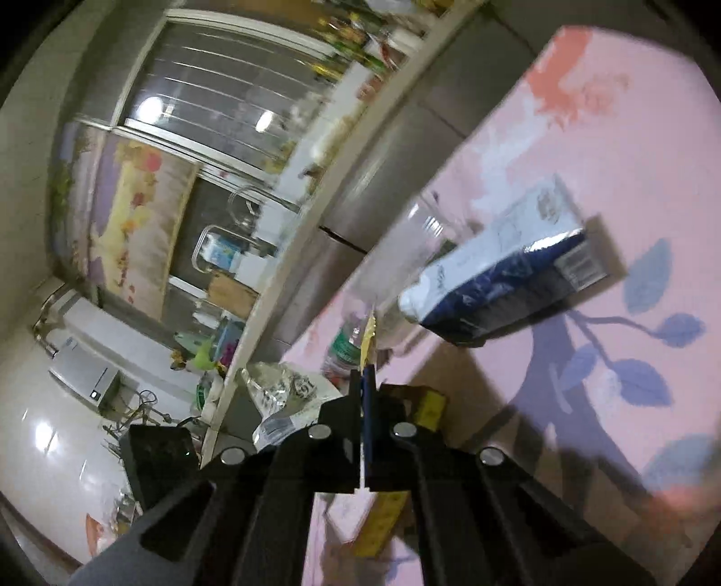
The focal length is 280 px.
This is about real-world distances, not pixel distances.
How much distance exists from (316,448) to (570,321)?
0.139m

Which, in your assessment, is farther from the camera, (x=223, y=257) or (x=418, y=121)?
(x=223, y=257)

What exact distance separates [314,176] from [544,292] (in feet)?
3.384

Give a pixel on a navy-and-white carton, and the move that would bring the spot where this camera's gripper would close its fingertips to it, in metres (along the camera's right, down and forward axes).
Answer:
[509, 280], offset (0.073, -0.051, -0.004)

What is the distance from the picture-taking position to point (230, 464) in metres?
0.062

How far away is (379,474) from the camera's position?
69mm

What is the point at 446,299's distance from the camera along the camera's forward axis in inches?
6.06

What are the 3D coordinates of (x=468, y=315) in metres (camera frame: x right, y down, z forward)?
(0.062, 0.004, 0.153)

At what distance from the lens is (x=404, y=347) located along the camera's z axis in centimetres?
26.2

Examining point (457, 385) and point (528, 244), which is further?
point (457, 385)

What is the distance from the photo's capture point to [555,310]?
13.2cm

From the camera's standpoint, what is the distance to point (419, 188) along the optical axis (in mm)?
609

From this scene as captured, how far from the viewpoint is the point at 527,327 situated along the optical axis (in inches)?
5.80

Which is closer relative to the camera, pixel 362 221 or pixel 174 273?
pixel 362 221

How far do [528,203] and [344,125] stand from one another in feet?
2.936

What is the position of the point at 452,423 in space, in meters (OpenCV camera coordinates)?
(0.061, 0.078, 0.171)

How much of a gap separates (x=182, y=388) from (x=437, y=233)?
1863 mm

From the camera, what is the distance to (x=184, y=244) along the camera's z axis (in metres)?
1.210
